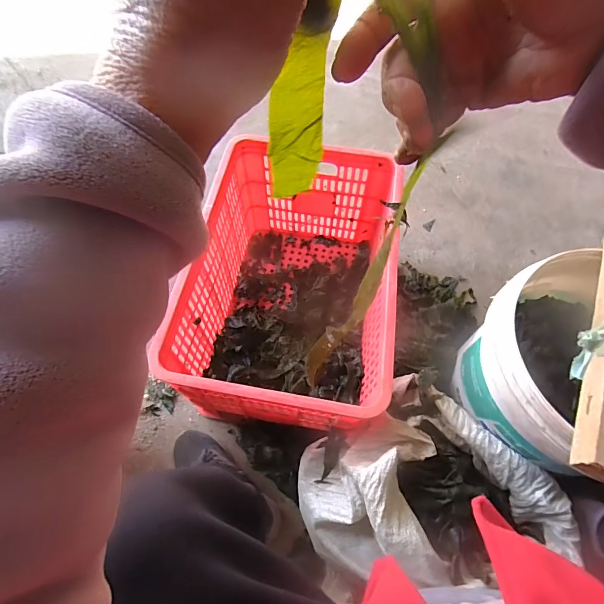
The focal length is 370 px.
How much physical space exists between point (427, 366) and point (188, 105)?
2.143 ft

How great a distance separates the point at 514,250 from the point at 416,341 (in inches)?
20.74

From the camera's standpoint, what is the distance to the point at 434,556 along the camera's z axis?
0.474m

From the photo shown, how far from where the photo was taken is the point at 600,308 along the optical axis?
0.477m

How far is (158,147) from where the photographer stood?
0.107 meters

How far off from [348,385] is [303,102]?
23.44 inches

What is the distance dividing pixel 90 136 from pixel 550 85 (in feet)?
0.609

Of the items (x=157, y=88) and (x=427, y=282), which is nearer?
(x=157, y=88)

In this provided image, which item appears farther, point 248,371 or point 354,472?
point 248,371

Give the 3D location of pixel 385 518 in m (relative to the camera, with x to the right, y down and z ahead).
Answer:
(0.110, 0.283, 0.480)

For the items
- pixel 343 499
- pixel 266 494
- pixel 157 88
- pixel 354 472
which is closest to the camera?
pixel 157 88

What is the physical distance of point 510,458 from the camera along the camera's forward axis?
0.555 metres

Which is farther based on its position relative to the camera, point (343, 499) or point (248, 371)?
point (248, 371)

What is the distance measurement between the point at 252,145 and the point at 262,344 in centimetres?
42.5

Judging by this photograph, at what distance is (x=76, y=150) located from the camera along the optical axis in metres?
0.094

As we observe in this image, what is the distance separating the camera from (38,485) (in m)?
0.108

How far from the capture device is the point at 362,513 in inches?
20.56

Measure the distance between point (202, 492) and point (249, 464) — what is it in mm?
429

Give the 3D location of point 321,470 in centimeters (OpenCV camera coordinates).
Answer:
(3.1, 27.7, 60.3)

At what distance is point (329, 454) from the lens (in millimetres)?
603

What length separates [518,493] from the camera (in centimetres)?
55.3

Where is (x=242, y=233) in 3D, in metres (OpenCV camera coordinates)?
(-0.145, -0.168, 0.904)

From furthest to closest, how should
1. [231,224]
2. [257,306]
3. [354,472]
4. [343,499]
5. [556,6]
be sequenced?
[257,306]
[231,224]
[343,499]
[354,472]
[556,6]
